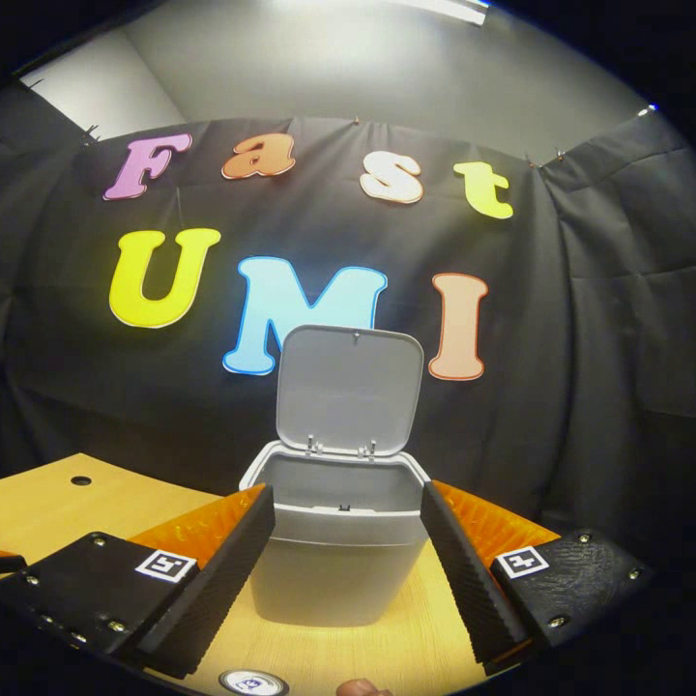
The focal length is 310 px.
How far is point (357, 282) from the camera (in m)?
0.688
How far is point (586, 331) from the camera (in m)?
0.709
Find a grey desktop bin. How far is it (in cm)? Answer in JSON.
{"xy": [333, 566], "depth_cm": 23.2}
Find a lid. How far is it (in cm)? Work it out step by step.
Position in the image: (351, 368)
Edges: (277, 384), (417, 396)
Size in the image = sqrt((417 - 277)^2 + (396 - 384)^2) = 141 px
True size: about 19.4 cm
Depth = focal length * true size / size in the image = 310 * 19.4 / 141 = 42.7 cm
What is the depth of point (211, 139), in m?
0.663
